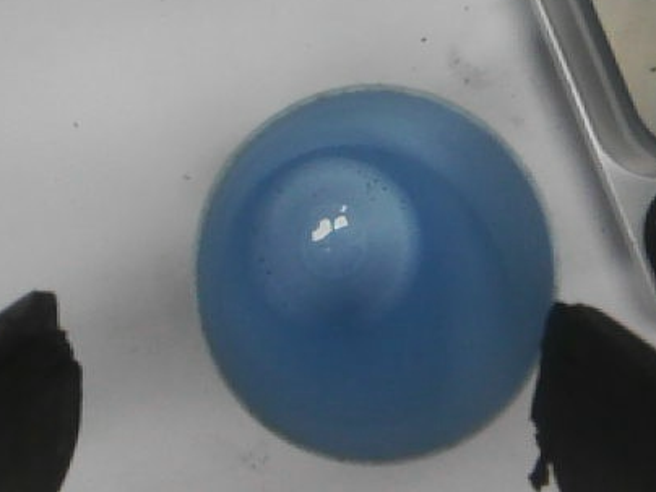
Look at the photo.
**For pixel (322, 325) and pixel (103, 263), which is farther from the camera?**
Pixel (103, 263)

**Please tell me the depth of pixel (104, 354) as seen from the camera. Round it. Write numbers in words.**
Nine inches

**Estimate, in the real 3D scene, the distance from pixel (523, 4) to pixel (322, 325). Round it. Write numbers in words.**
Five inches

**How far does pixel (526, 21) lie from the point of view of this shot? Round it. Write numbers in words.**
Ten inches

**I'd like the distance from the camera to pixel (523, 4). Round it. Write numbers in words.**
Ten inches

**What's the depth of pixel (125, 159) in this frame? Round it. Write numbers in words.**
Nine inches

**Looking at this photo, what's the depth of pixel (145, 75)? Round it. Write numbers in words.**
Nine inches

